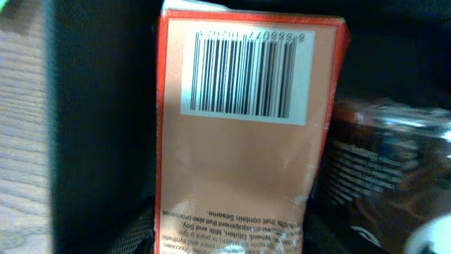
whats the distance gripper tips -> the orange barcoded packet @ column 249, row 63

The gap is 59 mm.

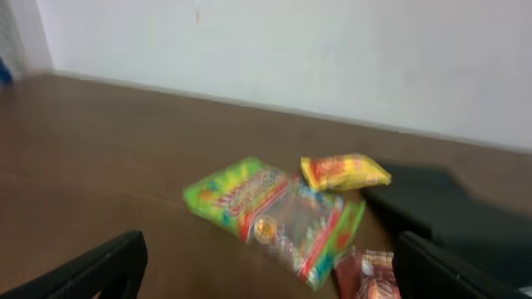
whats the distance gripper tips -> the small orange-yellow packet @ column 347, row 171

The gap is 316 mm.

